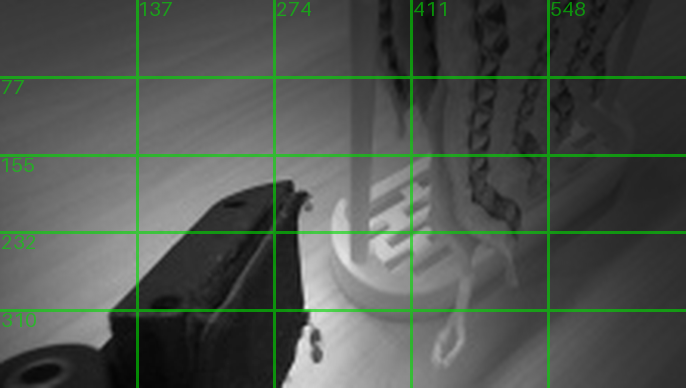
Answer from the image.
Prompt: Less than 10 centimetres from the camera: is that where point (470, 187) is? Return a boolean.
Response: false

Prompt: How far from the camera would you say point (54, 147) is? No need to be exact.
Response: about 36 centimetres

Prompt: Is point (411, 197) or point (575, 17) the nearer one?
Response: point (575, 17)

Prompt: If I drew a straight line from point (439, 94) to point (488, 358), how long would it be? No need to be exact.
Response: about 14 centimetres

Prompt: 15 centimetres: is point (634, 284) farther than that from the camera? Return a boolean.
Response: true

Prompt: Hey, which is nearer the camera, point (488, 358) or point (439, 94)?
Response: point (439, 94)

